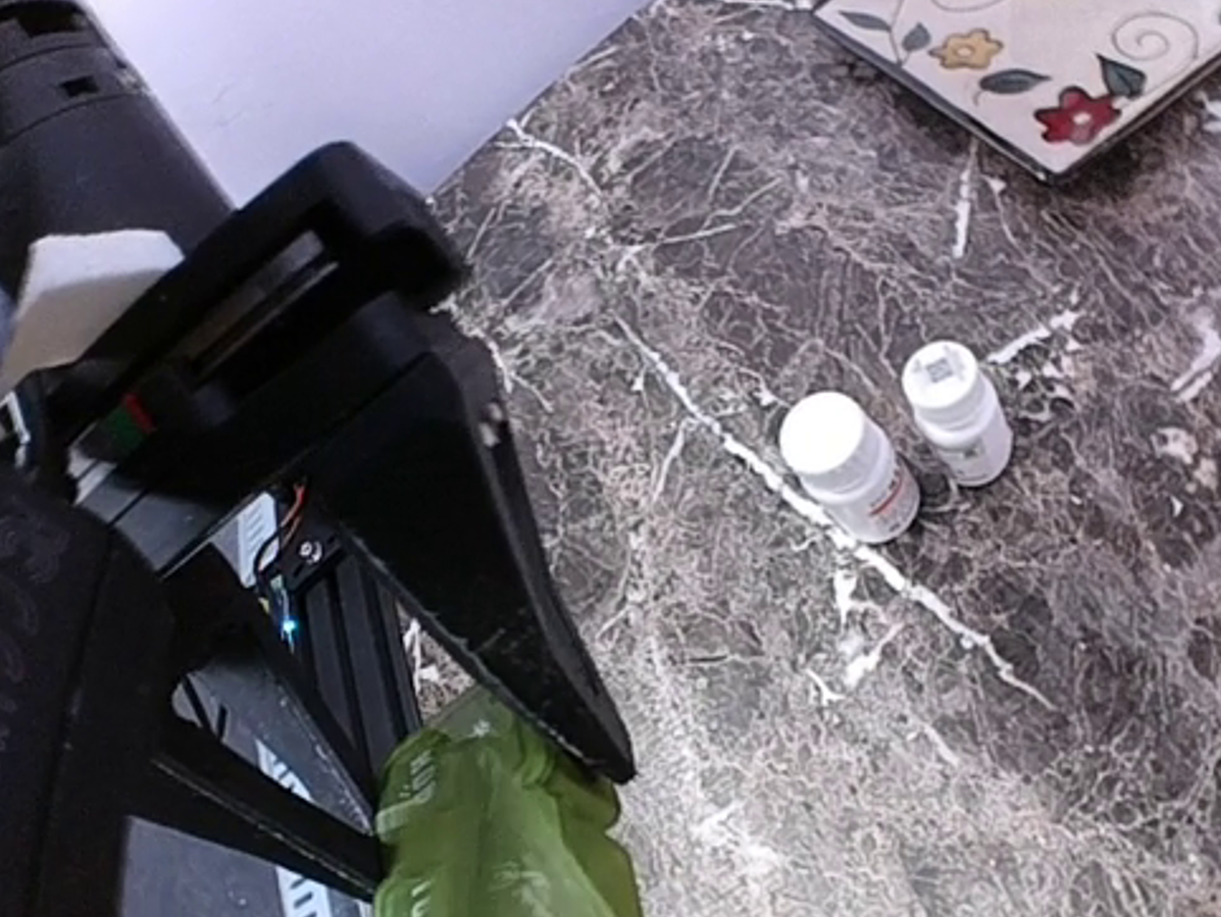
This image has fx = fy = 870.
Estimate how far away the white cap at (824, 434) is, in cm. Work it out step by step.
Actual span ≈ 3.4 cm
Endpoints: (801, 403), (865, 488)
Span in the image = √((865 − 801)² + (488 − 403)²) = 106 px
Depth = focal length × actual span / span in the image = 870 × 3.4 / 106 = 27.9 cm
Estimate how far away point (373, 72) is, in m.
0.567
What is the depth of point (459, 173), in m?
0.594
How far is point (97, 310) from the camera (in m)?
0.082
